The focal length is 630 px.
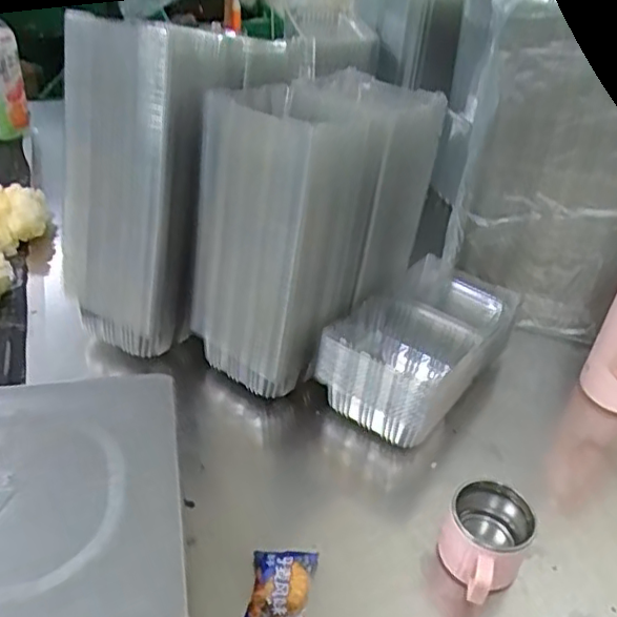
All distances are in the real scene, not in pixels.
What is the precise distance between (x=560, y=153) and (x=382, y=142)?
22.4cm

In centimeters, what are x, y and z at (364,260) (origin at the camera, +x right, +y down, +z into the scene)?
(5.8, -5.1, 66.0)

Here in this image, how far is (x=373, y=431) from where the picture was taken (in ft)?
2.042

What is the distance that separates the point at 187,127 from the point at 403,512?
0.450 metres

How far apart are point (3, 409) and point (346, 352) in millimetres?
295

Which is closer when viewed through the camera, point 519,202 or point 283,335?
point 283,335

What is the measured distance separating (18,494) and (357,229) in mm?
374

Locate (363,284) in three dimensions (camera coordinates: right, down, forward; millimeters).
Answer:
(59, -26, 680)

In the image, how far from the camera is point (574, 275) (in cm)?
74.2

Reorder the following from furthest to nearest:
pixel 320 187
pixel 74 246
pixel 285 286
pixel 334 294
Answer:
pixel 74 246
pixel 334 294
pixel 285 286
pixel 320 187

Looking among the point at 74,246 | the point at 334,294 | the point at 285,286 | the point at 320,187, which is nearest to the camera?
the point at 320,187

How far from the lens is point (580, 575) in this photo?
20.56 inches

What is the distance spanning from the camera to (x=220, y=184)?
1.918 ft

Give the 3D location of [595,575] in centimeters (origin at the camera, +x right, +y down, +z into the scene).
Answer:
(23.8, 22.1, 52.2)

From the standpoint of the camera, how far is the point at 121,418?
474 millimetres

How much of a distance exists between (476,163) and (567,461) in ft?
1.191

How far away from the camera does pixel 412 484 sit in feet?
2.153

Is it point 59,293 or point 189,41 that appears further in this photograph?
point 59,293

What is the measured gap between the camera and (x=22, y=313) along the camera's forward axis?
2.650ft

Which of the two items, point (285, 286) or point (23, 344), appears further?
point (23, 344)

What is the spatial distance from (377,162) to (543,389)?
45.3 cm

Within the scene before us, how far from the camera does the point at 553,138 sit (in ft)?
2.197

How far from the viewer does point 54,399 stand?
1.601ft
